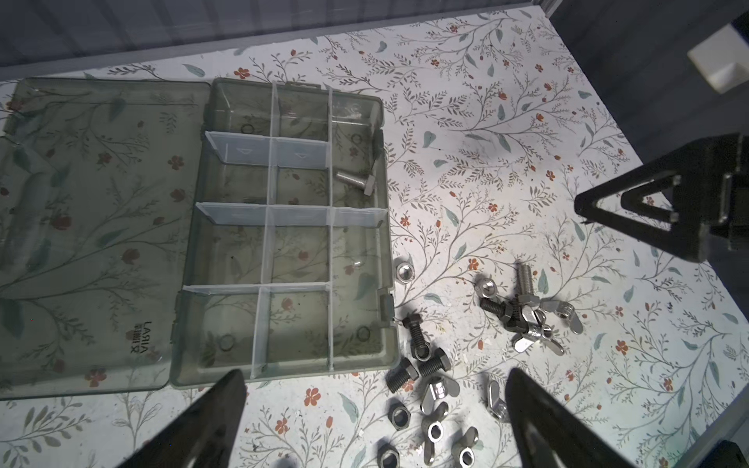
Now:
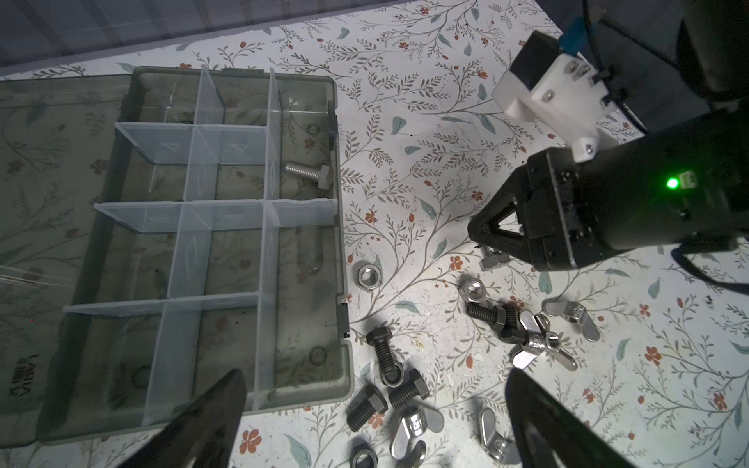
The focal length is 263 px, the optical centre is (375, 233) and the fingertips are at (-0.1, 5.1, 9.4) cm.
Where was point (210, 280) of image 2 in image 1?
[276, 268]
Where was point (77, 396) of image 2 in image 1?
[185, 354]
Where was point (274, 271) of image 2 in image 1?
[331, 264]
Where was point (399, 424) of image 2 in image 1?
[427, 389]
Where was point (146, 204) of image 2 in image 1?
[236, 205]
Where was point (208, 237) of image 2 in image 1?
[274, 231]
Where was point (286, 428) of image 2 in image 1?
[339, 388]
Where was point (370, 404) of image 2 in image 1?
[406, 373]
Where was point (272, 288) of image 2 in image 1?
[332, 279]
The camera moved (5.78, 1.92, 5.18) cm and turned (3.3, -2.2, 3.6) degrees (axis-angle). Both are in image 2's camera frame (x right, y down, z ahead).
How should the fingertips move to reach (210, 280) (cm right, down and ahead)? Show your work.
Match in image 1: (276, 268)
Lens distortion: small
Without the rotation = (276, 268) rotated by (-3.3, 2.2, -3.6) degrees = (289, 289)
Parallax in x = 289 - 210 = 79 px
Pixels from centre = 289 - 375 = -86 px
Depth = (focal length × move right - pixels from centre × move ahead) / parallax = (263 × 5.78 - (-86) × 5.18) / 79 = (1520.14 - (-445.48)) / 79 = 1965.62 / 79 = 24.9 cm
Right of the camera ≈ -15.6 cm
Down from the camera ≈ 4.2 cm
Offset = (right, down, depth) - fingertips = (-15.6, 4.2, 24.9) - (-0.1, 5.1, 9.4) = (-15.5, -0.9, 15.5) cm
Between the fingers? no
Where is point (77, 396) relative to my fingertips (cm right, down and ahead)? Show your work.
Match in image 1: (185, 354)
Lens distortion: small
Without the rotation = (185, 354) rotated by (-3.3, 2.2, -3.6) degrees = (203, 381)
Parallax in x = 203 - 77 = 126 px
Pixels from centre = 203 - 375 = -172 px
Depth = (focal length × move right - pixels from centre × move ahead) / parallax = (263 × 5.78 - (-172) × 5.18) / 126 = (1520.14 - (-890.96)) / 126 = 2411.1 / 126 = 19.1 cm
Right of the camera ≈ -21.7 cm
Down from the camera ≈ 11.1 cm
Offset = (right, down, depth) - fingertips = (-21.7, 11.1, 19.1) - (-0.1, 5.1, 9.4) = (-21.6, 6.0, 9.7) cm
Between the fingers? no
